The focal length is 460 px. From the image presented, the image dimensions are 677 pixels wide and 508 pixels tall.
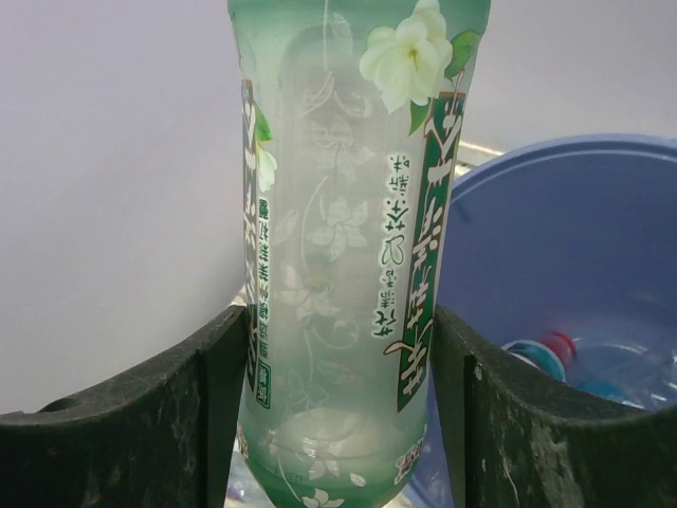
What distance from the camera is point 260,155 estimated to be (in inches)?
4.18

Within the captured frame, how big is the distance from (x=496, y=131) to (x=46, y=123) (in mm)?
578

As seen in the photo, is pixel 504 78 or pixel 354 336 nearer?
pixel 354 336

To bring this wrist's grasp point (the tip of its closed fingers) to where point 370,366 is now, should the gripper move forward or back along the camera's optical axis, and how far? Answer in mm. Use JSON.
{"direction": "back", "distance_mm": 30}

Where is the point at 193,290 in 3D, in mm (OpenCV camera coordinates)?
(-249, 63, 800)

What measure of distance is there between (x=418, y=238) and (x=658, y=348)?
32.9 cm

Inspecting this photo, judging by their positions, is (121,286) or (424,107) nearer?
(424,107)

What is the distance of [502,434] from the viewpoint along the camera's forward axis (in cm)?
7.4

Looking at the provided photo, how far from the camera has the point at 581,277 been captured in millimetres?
357

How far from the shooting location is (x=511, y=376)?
0.085m

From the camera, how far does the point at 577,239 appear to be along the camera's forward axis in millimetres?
329

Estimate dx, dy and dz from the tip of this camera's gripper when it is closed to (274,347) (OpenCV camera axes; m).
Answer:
(-0.017, 0.005, -0.029)

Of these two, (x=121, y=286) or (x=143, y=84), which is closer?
(x=143, y=84)

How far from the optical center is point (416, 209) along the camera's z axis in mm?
108

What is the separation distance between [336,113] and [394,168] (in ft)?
0.057

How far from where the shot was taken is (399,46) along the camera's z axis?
0.305 feet

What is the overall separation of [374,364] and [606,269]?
0.297 m

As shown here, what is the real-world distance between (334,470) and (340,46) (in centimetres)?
10.5

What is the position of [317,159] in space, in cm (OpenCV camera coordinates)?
(-0.4, -2.1, 10.2)

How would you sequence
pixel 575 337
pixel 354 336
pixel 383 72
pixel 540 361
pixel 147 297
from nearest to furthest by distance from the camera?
pixel 383 72
pixel 354 336
pixel 540 361
pixel 575 337
pixel 147 297

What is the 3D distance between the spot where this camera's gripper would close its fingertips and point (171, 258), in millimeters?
662

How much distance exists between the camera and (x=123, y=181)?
664mm

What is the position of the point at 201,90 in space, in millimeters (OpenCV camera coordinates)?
(-202, -242, 687)

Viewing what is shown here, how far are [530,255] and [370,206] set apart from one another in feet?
0.928

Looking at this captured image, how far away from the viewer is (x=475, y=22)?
0.097 metres

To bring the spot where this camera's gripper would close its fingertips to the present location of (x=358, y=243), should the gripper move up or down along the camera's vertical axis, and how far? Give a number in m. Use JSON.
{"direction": "up", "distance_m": 0.022}

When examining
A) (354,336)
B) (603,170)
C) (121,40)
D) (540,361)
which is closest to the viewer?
(354,336)
